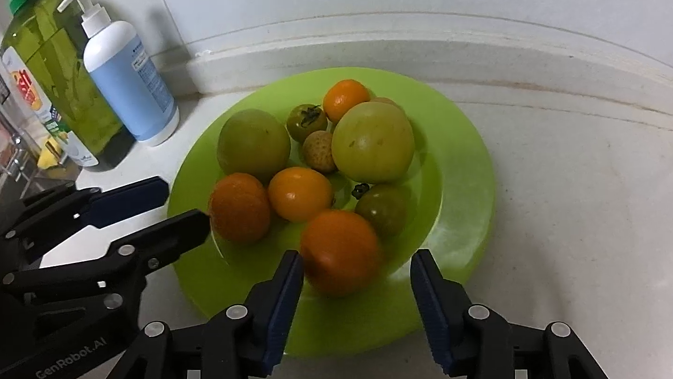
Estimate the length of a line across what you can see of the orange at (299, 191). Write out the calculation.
Actual size ≈ 3.5 cm
Edge pixels: (273, 209), (324, 176)
Size in the image = √((324 − 273)² + (209 − 176)²) = 61 px
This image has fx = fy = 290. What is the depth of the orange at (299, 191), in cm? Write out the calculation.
Depth = focal length × actual size / size in the image = 290 × 3.5 / 61 = 16.6 cm
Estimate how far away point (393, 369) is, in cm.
12.5
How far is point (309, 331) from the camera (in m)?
0.127
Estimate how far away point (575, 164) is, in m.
0.182
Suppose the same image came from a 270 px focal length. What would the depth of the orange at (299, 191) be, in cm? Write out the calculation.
Depth = focal length × actual size / size in the image = 270 × 3.5 / 61 = 15.5 cm
